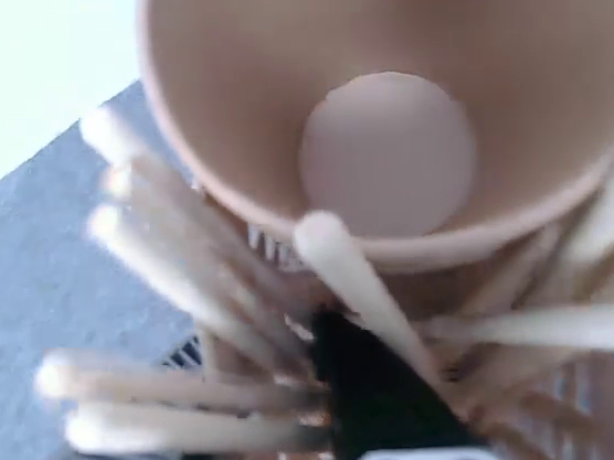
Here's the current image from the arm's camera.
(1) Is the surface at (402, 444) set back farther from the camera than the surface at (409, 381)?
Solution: No.
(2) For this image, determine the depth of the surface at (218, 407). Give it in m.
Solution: 0.12
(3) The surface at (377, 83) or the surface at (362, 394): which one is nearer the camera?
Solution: surface at (362, 394)
